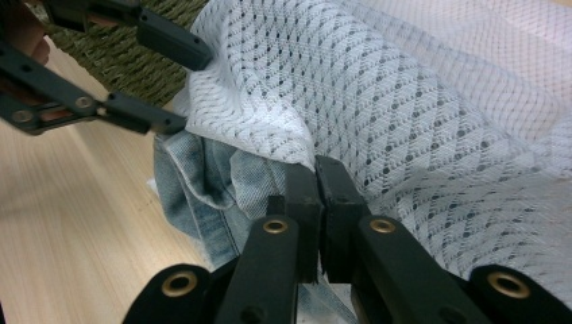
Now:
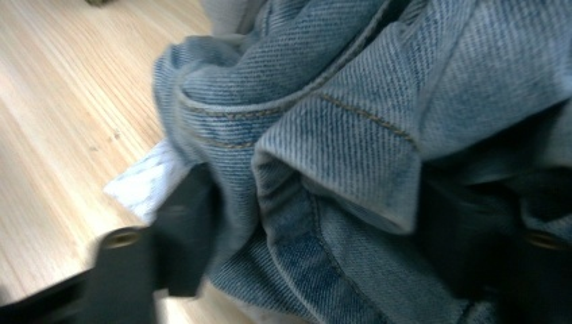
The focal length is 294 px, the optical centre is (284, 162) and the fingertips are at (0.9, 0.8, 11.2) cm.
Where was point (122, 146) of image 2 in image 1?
[153, 207]
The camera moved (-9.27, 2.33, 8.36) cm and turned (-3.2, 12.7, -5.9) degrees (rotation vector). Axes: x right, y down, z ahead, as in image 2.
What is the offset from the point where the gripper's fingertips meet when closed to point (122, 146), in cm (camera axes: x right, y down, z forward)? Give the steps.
Match in image 1: (153, 207)
Lens distortion: small
Corrected for the turn = (153, 207) rotated by (3.2, -12.7, 5.9) degrees = (62, 176)
Parallax in x = 62 - 122 = -60 px
Pixels from centre = 62 - 284 = -222 px
Depth = (focal length * move right - pixels from centre * move ahead) / parallax = (294 * (-9.27) - (-222) * 8.36) / (-60) = (-2725.38 - (-1855.92)) / (-60) = -869.46 / (-60) = 14.5 cm
Right of the camera = (x - centre x) * depth / focal length = (122 - 284) * 14.5 / 294 = -8.0 cm
Down from the camera = (y - centre y) * depth / focal length = (146 - 162) * 14.5 / 294 = -0.8 cm
From the fingertips = (right, down, depth) - fingertips = (-8.0, -0.8, 14.5) - (0.9, 0.8, 11.2) = (-8.9, -1.6, 3.3) cm
Between the fingers? no
